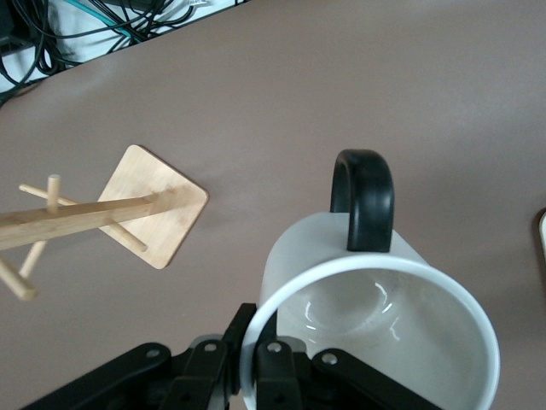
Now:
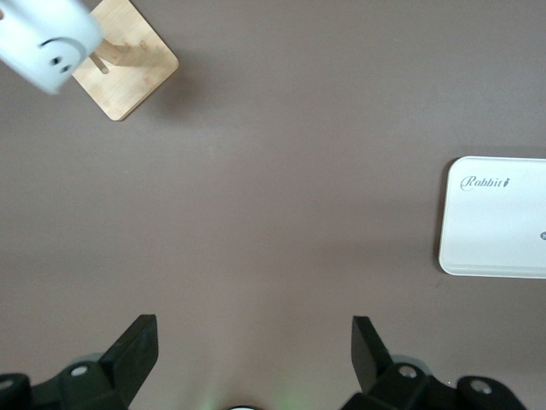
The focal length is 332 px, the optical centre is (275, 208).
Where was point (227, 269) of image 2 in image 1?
hidden
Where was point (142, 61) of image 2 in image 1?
[173, 203]
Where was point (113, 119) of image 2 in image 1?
[158, 268]
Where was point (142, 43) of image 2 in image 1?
[168, 186]
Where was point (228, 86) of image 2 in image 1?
[262, 202]
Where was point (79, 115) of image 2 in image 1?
[126, 271]
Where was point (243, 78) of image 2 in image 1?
[275, 189]
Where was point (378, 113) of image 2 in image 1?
[431, 181]
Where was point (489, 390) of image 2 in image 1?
on the gripper
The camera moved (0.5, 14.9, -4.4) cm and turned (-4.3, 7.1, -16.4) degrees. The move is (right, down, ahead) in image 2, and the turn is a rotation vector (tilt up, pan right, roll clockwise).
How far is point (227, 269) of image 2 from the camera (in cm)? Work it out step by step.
In image 1: hidden, so can't triangulate
Depth: about 63.3 cm
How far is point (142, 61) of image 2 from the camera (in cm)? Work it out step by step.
In image 1: (173, 203)
Lens distortion: small
Without the rotation = (173, 203) rotated by (4.3, -7.1, 16.4) degrees = (135, 141)
Disparity in y = 141 - 61 = 80 px
Pixels from centre = 141 - 208 = -67 px
Depth = (focal length * move down - pixels from centre * move ahead) / disparity = (332 * 14.9 - (-67) * (-4.4)) / 80 = (4946.8 - 294.8) / 80 = 4652 / 80 = 58.1 cm
